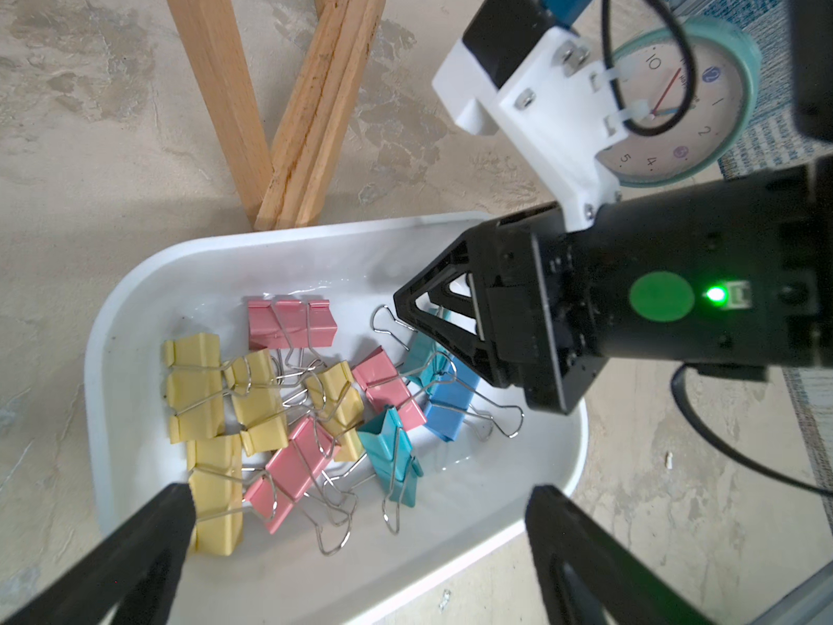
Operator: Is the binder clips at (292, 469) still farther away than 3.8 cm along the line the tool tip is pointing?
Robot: Yes.
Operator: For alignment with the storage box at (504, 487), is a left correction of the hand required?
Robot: No.
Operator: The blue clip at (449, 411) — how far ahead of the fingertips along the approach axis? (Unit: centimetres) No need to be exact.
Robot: About 11 cm.
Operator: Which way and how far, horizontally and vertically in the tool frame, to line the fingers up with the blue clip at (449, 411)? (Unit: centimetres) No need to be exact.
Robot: Right: 6 cm, then down: 8 cm.
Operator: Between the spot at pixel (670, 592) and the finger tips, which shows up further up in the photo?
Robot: The finger tips.
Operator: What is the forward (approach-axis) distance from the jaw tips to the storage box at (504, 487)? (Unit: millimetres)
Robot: About 79 mm.
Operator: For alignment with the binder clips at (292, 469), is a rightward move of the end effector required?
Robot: No.
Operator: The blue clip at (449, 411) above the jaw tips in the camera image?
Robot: Yes.
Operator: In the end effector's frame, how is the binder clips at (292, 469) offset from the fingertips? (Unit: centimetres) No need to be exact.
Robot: Left: 4 cm, then down: 7 cm, then forward: 7 cm.
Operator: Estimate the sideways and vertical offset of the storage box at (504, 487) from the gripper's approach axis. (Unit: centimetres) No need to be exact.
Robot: Right: 8 cm, then down: 10 cm.
